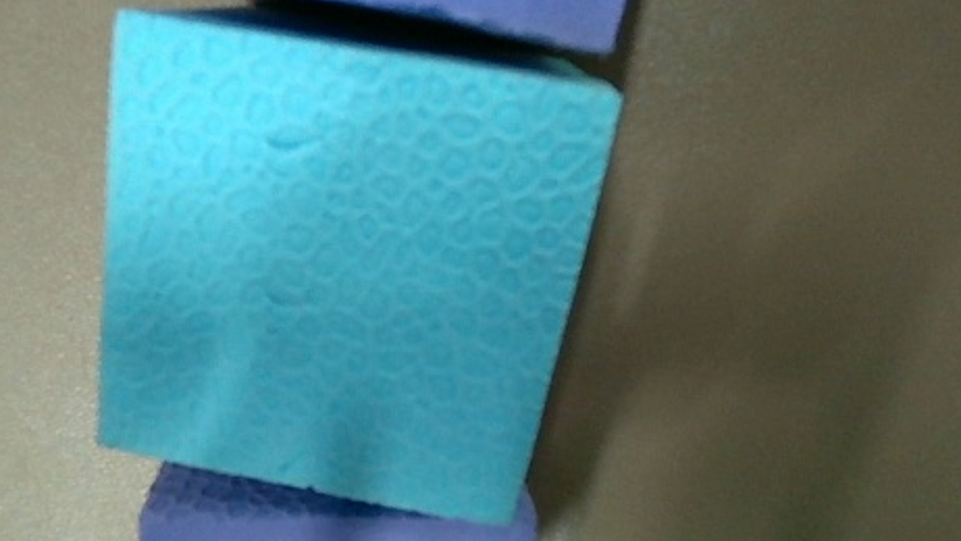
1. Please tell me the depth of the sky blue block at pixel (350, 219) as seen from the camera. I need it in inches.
~4.0 inches
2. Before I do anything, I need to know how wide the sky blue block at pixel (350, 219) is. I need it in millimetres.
~60 millimetres
